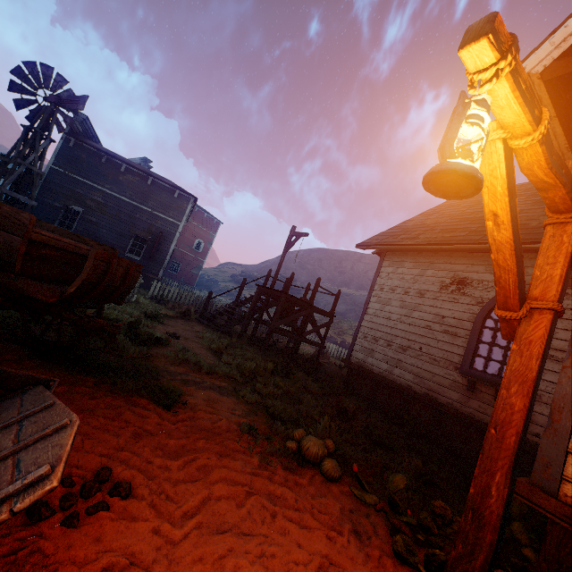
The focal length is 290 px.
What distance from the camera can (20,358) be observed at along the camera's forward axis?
339cm

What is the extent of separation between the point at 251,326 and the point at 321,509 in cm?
1798

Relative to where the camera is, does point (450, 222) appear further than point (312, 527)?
Yes

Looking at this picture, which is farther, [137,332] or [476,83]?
[137,332]

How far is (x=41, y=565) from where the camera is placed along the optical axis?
1.42 meters

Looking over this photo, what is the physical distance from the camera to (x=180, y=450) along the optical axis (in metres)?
2.82

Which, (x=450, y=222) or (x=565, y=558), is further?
(x=450, y=222)

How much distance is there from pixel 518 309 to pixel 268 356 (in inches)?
358

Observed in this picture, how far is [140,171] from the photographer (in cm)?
1861

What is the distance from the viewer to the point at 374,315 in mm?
9359

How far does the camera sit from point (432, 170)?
3.96 ft

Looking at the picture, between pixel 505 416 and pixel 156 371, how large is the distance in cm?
455

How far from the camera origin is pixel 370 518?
2844 millimetres

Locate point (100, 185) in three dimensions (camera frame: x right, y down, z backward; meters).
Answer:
(-11.66, -6.32, -17.98)

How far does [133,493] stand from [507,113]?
3.32m

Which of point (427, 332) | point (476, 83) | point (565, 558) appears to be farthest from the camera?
point (427, 332)

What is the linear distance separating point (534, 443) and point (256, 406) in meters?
5.32

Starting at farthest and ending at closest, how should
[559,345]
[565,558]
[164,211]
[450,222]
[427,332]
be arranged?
[164,211], [450,222], [427,332], [559,345], [565,558]

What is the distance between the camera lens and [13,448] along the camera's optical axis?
137cm

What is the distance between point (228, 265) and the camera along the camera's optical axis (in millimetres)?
76688

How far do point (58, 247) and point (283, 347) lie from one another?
1263 cm

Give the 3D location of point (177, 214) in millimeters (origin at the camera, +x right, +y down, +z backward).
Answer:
(-7511, -4914, -19781)

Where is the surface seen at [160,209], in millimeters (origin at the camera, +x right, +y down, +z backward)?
(-8500, -5173, -19359)
